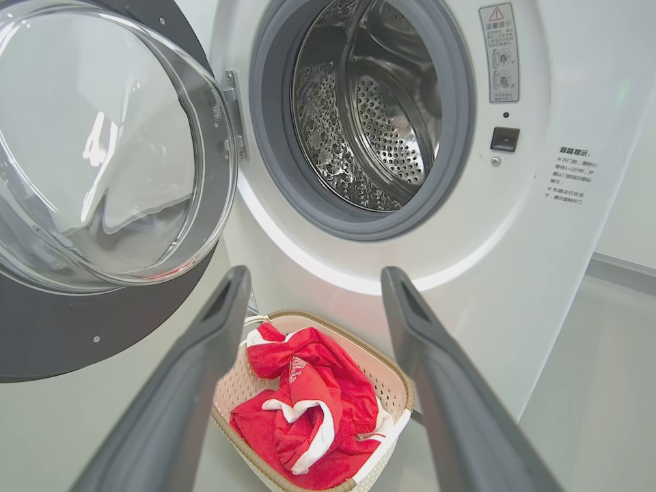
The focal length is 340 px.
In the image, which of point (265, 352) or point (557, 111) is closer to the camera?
point (557, 111)

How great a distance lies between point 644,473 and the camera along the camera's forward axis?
46.3 cm

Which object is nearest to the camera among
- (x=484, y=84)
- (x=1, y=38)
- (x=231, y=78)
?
(x=1, y=38)

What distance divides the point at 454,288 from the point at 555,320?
0.093 meters

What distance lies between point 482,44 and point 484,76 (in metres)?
0.025

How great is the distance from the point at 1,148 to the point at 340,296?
1.346 ft

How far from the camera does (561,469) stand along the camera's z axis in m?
0.473

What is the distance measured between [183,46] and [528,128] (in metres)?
0.369

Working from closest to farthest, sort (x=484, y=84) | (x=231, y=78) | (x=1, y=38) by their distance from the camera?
1. (x=1, y=38)
2. (x=484, y=84)
3. (x=231, y=78)

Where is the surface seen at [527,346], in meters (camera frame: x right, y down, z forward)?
(0.203, 0.102, 0.357)

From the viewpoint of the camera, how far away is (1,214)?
0.224 m

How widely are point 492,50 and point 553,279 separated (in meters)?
0.203

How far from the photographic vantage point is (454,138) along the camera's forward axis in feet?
1.053

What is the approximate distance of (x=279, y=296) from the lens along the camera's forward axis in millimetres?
611

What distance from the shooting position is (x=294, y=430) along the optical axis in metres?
0.408

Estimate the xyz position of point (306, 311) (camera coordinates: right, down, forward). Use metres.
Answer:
(-0.038, 0.108, 0.559)

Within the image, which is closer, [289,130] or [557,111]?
[557,111]

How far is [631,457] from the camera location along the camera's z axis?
1.584ft

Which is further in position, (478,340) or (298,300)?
(298,300)

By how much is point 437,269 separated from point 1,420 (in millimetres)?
762

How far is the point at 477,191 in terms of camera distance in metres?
0.334

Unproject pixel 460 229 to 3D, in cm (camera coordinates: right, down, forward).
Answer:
(13.6, -1.7, 36.2)

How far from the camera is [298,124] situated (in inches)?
19.84
